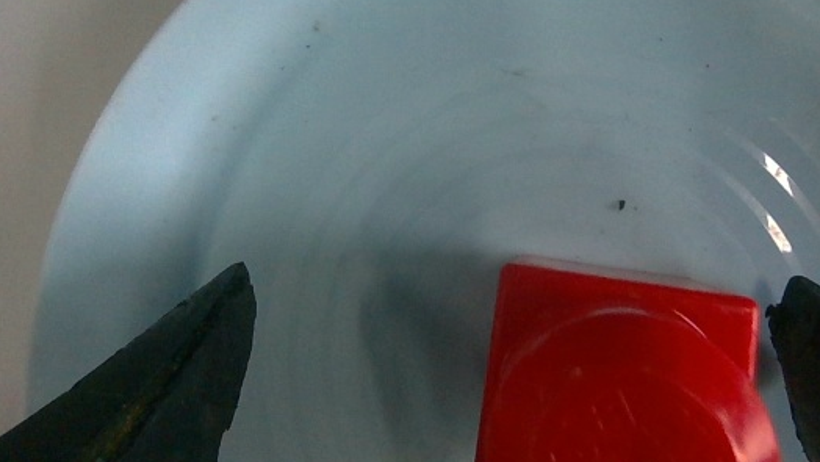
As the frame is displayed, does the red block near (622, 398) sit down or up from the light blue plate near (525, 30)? down
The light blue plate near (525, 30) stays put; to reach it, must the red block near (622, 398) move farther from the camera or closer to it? farther
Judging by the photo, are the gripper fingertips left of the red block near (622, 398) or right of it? left
